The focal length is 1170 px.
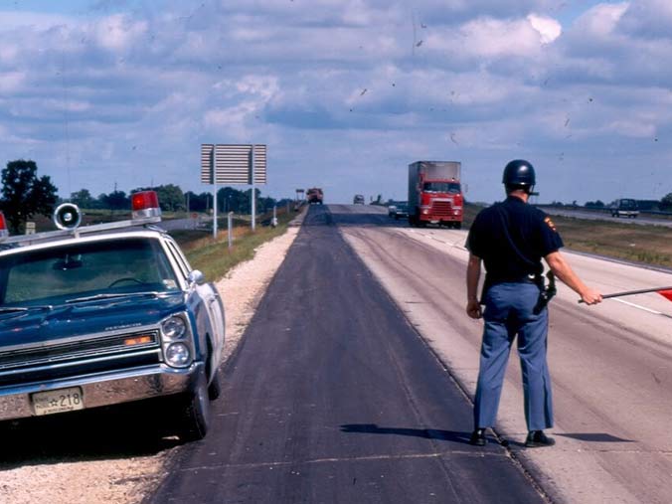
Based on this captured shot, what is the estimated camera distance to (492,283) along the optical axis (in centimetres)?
802

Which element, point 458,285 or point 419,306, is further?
point 458,285

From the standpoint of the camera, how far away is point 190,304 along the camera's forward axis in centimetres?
896

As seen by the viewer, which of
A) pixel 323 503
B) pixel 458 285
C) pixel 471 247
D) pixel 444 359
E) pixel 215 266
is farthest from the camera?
pixel 215 266

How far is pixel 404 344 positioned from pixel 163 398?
6905 mm

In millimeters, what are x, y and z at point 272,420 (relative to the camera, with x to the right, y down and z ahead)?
(-511, 1377, 9610)

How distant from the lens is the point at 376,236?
194 feet

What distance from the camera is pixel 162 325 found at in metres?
8.29

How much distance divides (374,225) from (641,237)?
68.8 feet

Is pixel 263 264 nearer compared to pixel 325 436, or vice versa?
pixel 325 436

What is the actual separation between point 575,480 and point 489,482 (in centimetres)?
55

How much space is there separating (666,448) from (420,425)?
1.96 metres

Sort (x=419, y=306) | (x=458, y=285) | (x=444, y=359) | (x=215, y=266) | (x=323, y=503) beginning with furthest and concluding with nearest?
(x=215, y=266) → (x=458, y=285) → (x=419, y=306) → (x=444, y=359) → (x=323, y=503)

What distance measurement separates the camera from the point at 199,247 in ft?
182

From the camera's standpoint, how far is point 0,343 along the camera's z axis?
8.18 meters

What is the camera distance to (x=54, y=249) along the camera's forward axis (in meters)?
9.92

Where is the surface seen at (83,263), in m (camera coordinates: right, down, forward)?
(-2.08, 0.10, 9.89)

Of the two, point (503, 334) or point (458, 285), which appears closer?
point (503, 334)

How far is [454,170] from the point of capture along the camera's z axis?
217 feet

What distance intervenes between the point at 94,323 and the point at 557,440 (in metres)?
3.42

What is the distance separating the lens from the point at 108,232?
1053 cm

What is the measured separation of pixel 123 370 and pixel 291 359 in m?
5.51

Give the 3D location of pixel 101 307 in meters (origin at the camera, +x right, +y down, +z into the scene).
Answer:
(-1.75, 0.42, 8.97)
